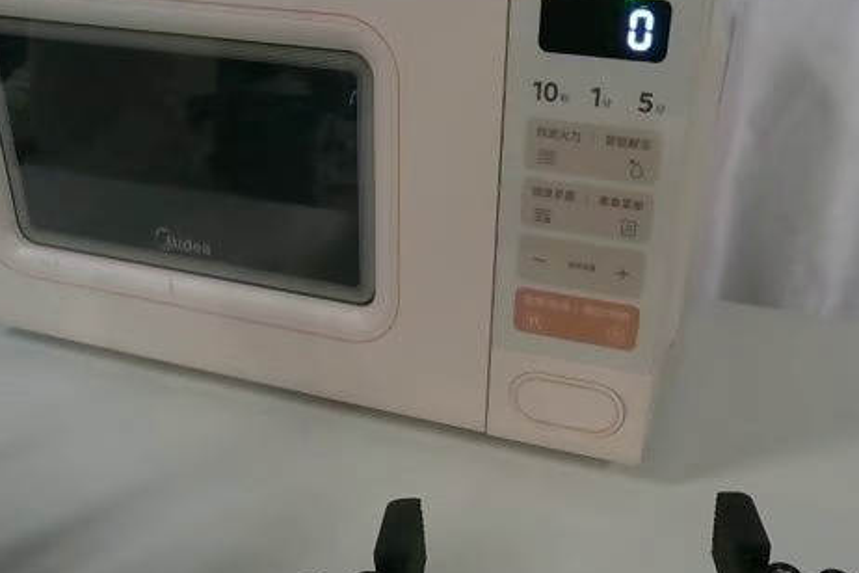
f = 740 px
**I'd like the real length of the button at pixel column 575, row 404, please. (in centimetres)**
5.5 centimetres

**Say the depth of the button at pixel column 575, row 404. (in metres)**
0.355 metres

